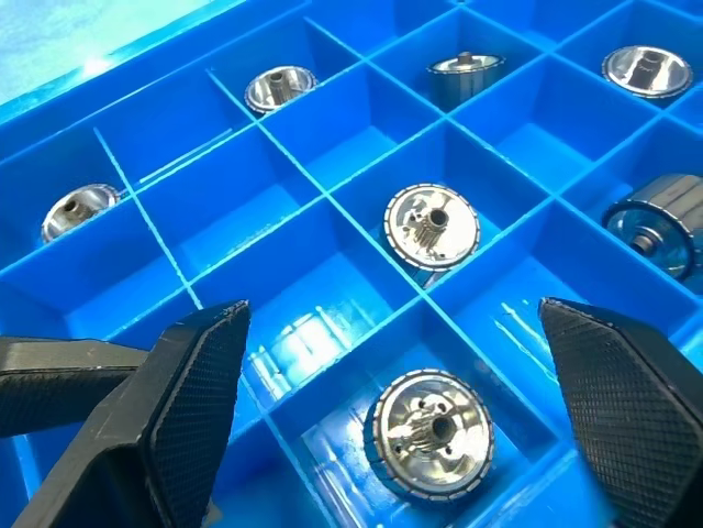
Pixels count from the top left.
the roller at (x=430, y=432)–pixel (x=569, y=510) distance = 38 millimeters.
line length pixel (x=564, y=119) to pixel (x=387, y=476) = 160 millimeters.
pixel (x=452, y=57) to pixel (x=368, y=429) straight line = 168 millimeters.
